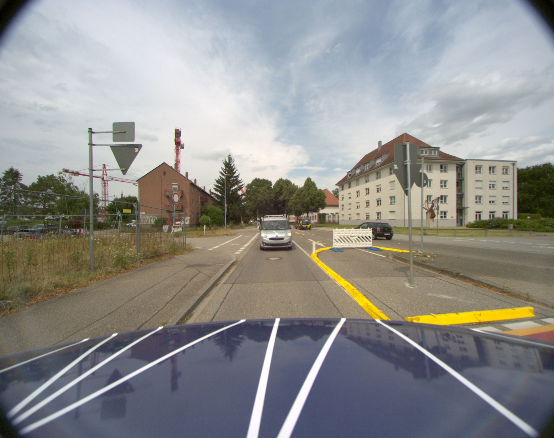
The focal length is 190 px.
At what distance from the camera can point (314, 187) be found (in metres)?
43.7

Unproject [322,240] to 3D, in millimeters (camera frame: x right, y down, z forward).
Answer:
(3570, 1580, 15599)

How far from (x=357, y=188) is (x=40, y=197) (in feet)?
302

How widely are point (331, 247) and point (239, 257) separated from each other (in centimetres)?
568

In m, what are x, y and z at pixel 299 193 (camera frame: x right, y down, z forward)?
(4.82, -6.25, 43.39)

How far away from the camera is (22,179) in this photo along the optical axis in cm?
6391

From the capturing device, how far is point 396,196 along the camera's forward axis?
3446 cm

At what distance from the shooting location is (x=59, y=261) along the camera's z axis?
199 inches

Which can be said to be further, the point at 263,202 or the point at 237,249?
the point at 263,202

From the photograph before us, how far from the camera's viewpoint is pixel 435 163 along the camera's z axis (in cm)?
3354

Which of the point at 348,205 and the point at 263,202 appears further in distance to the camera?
the point at 263,202

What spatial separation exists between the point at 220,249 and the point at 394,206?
1319 inches

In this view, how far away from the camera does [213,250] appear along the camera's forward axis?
11336mm

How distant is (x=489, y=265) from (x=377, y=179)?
118ft

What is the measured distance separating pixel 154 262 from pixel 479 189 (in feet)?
163

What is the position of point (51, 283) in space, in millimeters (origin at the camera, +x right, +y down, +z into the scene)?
(-4740, 1292, 4073)

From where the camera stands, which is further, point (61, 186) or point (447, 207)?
point (61, 186)

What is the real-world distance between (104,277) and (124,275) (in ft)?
1.63

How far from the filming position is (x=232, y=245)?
13.8 m

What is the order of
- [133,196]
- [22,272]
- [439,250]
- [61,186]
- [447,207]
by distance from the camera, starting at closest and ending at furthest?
[22,272] < [439,250] < [447,207] < [61,186] < [133,196]

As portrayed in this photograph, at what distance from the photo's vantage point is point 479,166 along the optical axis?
115 feet

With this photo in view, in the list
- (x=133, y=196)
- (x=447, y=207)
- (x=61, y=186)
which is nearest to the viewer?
(x=447, y=207)

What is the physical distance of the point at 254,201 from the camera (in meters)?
63.3
